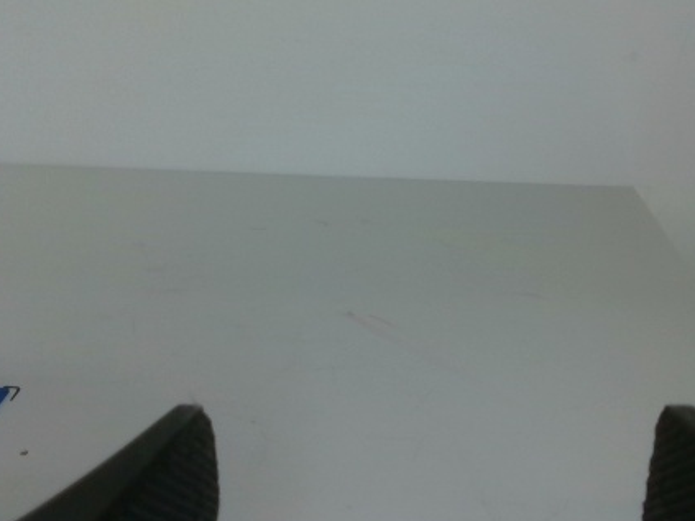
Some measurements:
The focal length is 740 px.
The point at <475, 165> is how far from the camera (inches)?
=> 26
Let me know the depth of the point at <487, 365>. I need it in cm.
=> 42
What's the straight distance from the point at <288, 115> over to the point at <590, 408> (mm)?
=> 372
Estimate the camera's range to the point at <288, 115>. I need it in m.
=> 0.64
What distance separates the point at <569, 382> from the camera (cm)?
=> 41
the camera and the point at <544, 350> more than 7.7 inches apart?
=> yes
